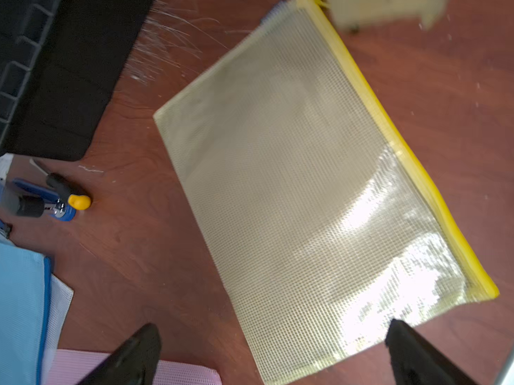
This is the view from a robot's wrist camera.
the yellow document bag near (309, 198) breadth (m) = 0.25
the yellow document bag near (309, 198) len (m) = 0.35
